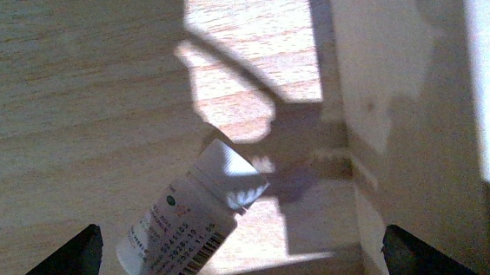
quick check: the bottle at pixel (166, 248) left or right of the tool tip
left

